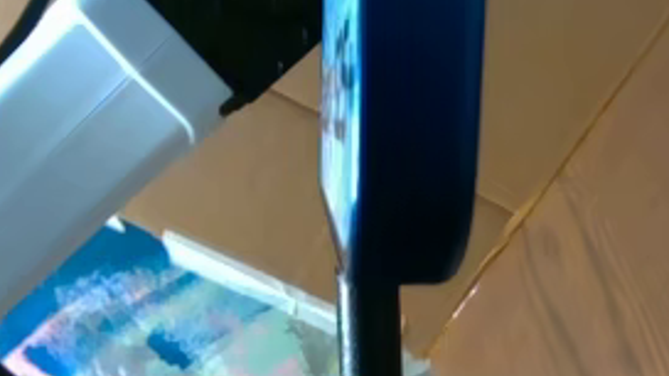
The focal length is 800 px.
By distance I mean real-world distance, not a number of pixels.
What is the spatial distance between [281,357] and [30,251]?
2.463ft

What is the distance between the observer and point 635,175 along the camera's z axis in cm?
67.7

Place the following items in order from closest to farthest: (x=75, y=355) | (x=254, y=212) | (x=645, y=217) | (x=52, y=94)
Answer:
(x=52, y=94) < (x=645, y=217) < (x=254, y=212) < (x=75, y=355)

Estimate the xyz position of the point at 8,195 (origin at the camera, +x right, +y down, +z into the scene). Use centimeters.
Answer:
(-9.7, 0.2, 24.0)

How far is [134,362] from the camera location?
3.220 ft

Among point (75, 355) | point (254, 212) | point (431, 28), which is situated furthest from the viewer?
point (75, 355)

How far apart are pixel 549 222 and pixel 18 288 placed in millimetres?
628

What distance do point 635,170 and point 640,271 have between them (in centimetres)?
11.8

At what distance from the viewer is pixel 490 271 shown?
0.89 meters

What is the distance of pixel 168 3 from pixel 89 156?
0.05 m

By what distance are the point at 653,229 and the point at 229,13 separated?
484 millimetres

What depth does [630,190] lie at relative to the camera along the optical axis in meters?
0.68

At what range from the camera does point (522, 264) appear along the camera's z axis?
0.82 metres

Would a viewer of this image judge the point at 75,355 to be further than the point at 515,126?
Yes

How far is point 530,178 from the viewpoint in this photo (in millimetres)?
853

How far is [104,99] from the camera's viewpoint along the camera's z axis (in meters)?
0.23

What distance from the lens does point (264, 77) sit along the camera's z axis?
22.7 cm

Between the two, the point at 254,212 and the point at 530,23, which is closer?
the point at 530,23

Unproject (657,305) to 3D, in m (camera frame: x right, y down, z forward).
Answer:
(0.230, 0.084, 0.556)

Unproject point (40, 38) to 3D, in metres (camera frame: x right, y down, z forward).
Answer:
(-0.082, -0.042, 0.227)

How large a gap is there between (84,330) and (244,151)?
0.31 meters

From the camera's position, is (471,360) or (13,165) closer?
(13,165)

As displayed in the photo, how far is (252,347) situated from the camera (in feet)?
3.18
